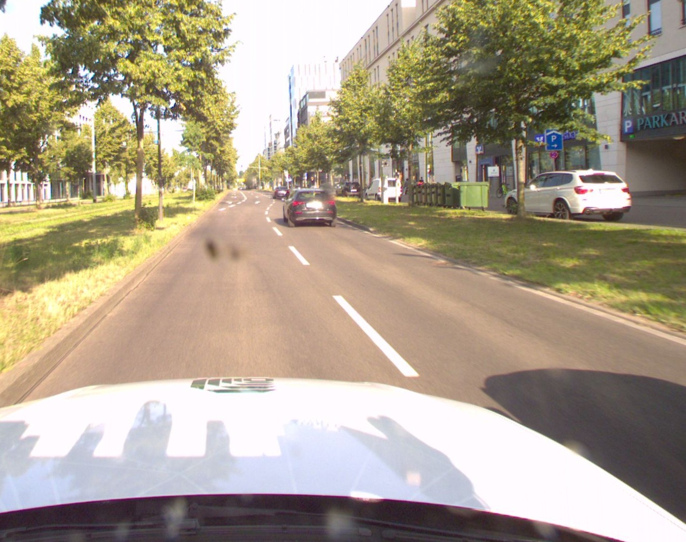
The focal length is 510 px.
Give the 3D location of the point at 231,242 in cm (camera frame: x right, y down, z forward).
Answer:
(-307, -73, 1366)

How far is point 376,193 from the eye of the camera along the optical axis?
39.2m

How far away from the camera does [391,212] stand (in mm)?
23562

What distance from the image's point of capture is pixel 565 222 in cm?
1639

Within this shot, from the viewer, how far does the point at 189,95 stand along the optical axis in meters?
13.4

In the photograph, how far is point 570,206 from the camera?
1816 cm

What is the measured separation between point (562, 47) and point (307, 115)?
133ft

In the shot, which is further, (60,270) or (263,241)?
(263,241)

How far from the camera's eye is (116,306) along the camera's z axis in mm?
6182

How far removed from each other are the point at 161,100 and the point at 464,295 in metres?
10.0

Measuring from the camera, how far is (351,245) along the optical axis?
44.4ft

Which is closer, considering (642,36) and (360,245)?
(360,245)

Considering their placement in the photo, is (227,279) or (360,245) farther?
(360,245)

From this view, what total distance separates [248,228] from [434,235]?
6.48 m

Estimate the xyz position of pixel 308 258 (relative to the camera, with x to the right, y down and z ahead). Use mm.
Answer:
(-807, -268, 11019)

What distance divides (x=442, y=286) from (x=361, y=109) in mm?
28177

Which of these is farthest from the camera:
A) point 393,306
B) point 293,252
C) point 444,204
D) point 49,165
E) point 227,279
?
point 49,165

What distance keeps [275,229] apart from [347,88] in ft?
68.4

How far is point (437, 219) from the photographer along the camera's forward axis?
19.2m

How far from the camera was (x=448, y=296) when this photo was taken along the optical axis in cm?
762

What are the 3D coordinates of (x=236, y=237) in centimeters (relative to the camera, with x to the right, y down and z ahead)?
(-322, -95, 1495)

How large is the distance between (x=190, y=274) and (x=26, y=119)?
2288cm

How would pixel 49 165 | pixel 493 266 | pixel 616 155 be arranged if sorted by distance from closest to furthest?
pixel 493 266
pixel 616 155
pixel 49 165
